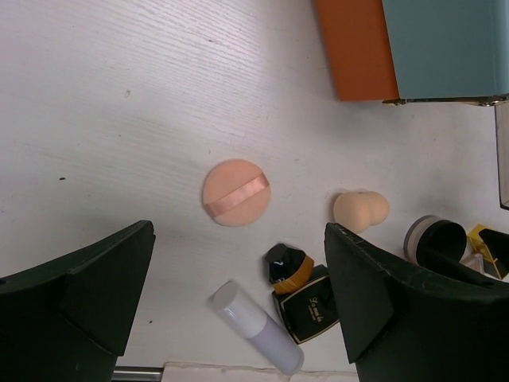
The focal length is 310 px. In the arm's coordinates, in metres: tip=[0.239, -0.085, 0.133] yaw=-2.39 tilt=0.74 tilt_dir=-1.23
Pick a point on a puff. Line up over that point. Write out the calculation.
Puff: pixel (237, 192)
Going straight down, the gripper lands at: (193, 183)
Offset right in the image: about 0.036 m
Offset up in the image: about -0.008 m
Image right, in the arm's axes = (cos(yaw), sin(yaw)) = (cos(-2.39), sin(-2.39)) = (-0.731, -0.683)
Image up, in the arm's axes = (-sin(yaw), cos(yaw)) = (0.683, -0.731)
Move = offset right * image right + offset up * image up = 0.036 * (-0.731, -0.683) + (-0.008) * (0.683, -0.731) = (-0.032, -0.019) m
New position = tip + move = (0.239, -0.085) + (-0.032, -0.019) = (0.207, -0.104) m
Distance to move = sqrt((-0.032)^2 + (-0.019)^2) = 0.037 m
Lined up before the move (within 0.02 m)? 0.037 >= 0.02, so no
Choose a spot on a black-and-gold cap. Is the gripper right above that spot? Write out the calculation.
Black-and-gold cap: pixel (287, 265)
Going straight down, the gripper lands at: (193, 183)
Offset right in the image: about 0.079 m
Offset up in the image: about -0.077 m
Image right, in the arm's axes = (cos(yaw), sin(yaw)) = (cos(-2.39), sin(-2.39)) = (-0.731, -0.683)
Image up, in the arm's axes = (-sin(yaw), cos(yaw)) = (0.683, -0.731)
Move = offset right * image right + offset up * image up = 0.079 * (-0.731, -0.683) + (-0.077) * (0.683, -0.731) = (-0.110, 0.002) m
New position = tip + move = (0.239, -0.085) + (-0.110, 0.002) = (0.129, -0.083) m
Distance to move = sqrt((-0.110)^2 + 0.002^2) = 0.110 m
Lined up (within 0.02 m)? 0.110 >= 0.02, so no
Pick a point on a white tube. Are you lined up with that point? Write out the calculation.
White tube: pixel (255, 328)
Going straight down, the gripper lands at: (193, 183)
Offset right in the image: about 0.048 m
Offset up in the image: about -0.134 m
Image right, in the arm's axes = (cos(yaw), sin(yaw)) = (cos(-2.39), sin(-2.39)) = (-0.731, -0.683)
Image up, in the arm's axes = (-sin(yaw), cos(yaw)) = (0.683, -0.731)
Move = offset right * image right + offset up * image up = 0.048 * (-0.731, -0.683) + (-0.134) * (0.683, -0.731) = (-0.127, 0.065) m
New position = tip + move = (0.239, -0.085) + (-0.127, 0.065) = (0.112, -0.020) m
Distance to move = sqrt((-0.127)^2 + 0.065^2) = 0.143 m
Lined up (within 0.02 m)? 0.143 >= 0.02, so no
